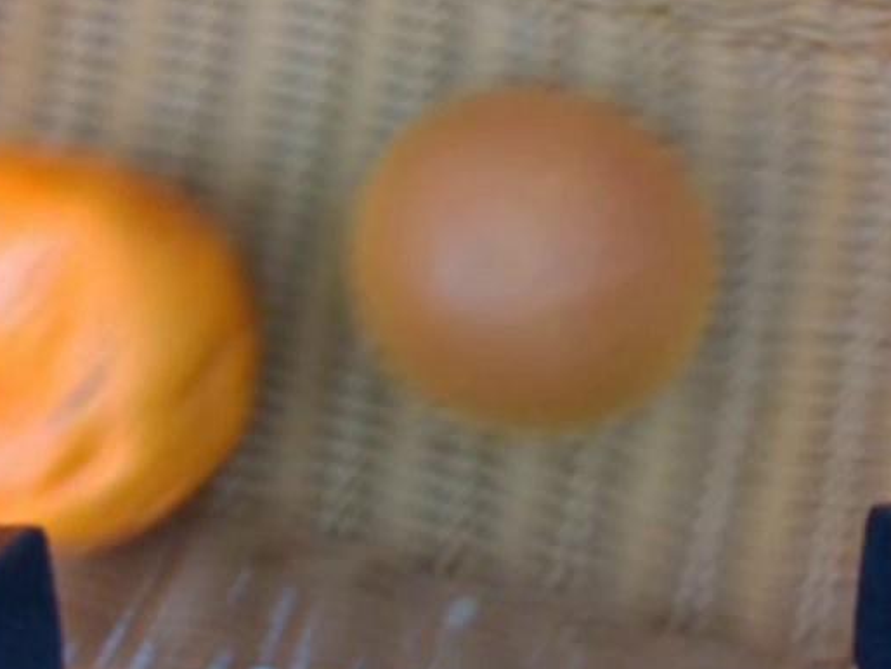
Question: Where should a robot be, left or right of the fruit near (x=61, y=321), to push it away from the side edge of the picture it's nearest?
Answer: Left

Question: A vertical line starts at the photo's centre and slides sideways. To cross the fruit near (x=61, y=321) before reaching a side edge, which way should it slide, left or right?
Answer: Left

